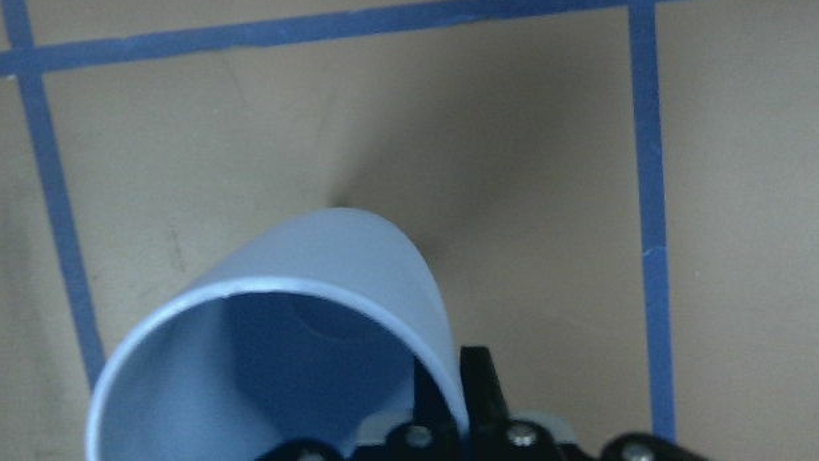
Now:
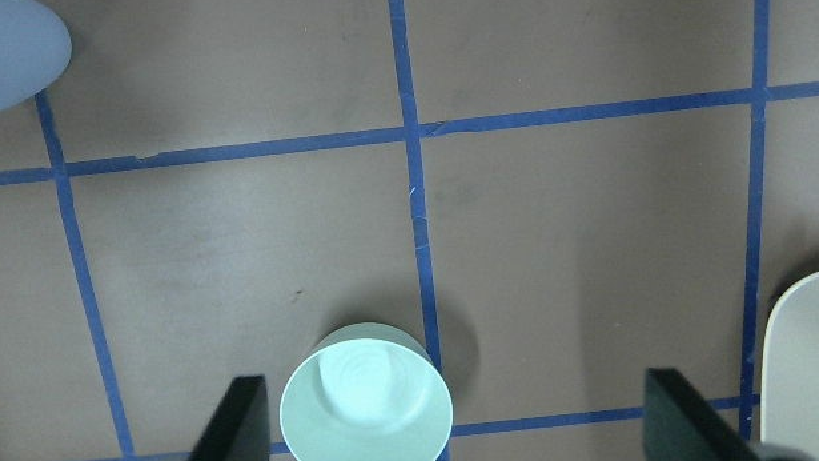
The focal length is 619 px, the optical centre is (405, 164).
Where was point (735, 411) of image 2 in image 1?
out of view
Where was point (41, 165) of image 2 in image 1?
out of view
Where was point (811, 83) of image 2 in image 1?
out of view
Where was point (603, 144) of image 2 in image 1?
out of view
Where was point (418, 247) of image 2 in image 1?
out of view
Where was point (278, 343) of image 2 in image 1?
out of view
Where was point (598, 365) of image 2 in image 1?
out of view
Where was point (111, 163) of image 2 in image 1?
out of view
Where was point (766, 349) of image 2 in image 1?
out of view
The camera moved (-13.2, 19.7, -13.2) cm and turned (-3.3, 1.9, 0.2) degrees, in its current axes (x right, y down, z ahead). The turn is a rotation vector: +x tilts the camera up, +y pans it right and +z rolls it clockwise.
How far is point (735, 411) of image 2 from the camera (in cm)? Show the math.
Same point in image 1: out of view, so can't triangulate
Depth ≈ 47.4 cm
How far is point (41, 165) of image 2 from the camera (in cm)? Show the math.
Same point in image 1: out of view, so can't triangulate
Depth ≈ 42.3 cm
